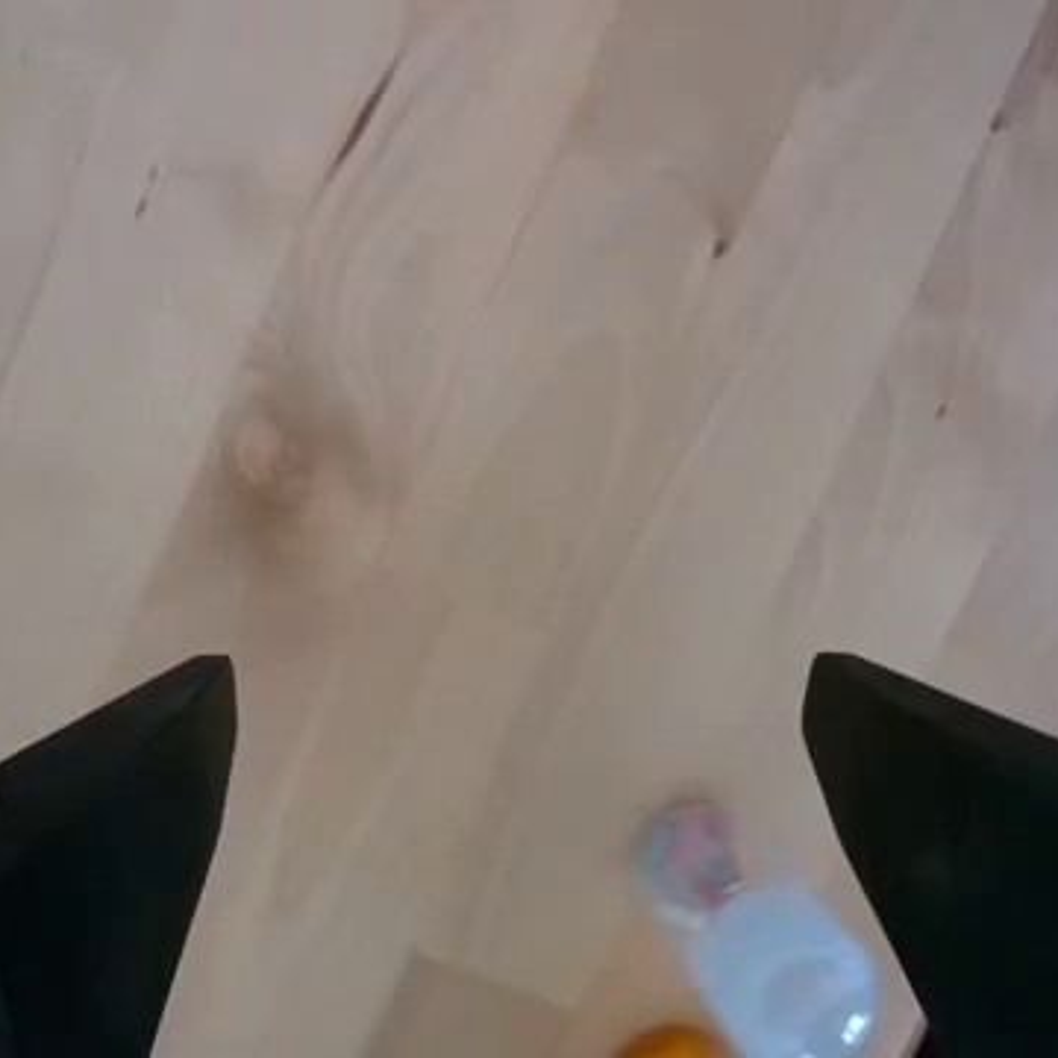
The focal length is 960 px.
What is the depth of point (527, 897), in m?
0.241
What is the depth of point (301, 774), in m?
0.232
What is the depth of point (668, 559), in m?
0.235
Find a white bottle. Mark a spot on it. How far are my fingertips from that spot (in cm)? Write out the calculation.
Where the fingertips would meet: at (514, 705), depth ≈ 11.0 cm
White bottle: at (780, 968), depth ≈ 18.4 cm
Forward = object depth - fingertip depth = 18.4 - 11.0 = 7.4 cm
Right of the fingertips ≈ 5.9 cm
Down from the fingertips ≈ 6.5 cm
Total distance = √(forward² + right² + down²) = √(7.4² + 5.9² + 6.5²) = 11.5 cm
